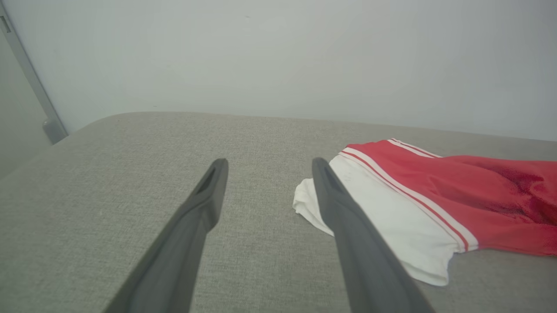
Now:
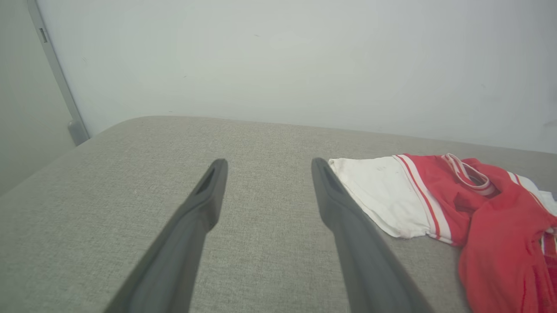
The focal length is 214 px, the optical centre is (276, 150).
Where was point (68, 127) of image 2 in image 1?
[43, 126]
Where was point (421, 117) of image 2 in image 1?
[430, 105]
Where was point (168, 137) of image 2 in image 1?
[146, 138]
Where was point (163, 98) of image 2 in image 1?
[145, 91]
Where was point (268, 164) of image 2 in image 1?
[266, 169]
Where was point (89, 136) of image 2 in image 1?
[67, 134]
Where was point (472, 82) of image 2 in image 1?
[486, 67]
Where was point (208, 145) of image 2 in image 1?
[193, 147]
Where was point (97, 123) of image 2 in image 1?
[75, 121]
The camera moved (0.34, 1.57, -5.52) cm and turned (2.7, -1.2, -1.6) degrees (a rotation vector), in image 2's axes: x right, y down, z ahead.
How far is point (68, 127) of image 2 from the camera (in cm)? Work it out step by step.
Same point in image 1: (43, 126)
Lens distortion: too large to triangulate
Depth ≈ 68.2 cm
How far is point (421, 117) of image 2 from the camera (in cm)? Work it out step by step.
Same point in image 1: (430, 105)
Lens distortion: small
Corrected for the turn = (430, 105) rotated by (-2.7, 1.2, 1.6) degrees = (437, 119)
Parallax in x = 437 − 421 = 16 px
Pixels from centre = 437 − 276 = 161 px
Depth = (focal length × move right − pixels from centre × move ahead) / parallax = (214 × 0.34 − 161 × (-5.52)) / 16 = (72.76 − (-888.72)) / 16 = 961.48 / 16 = 60.1 cm
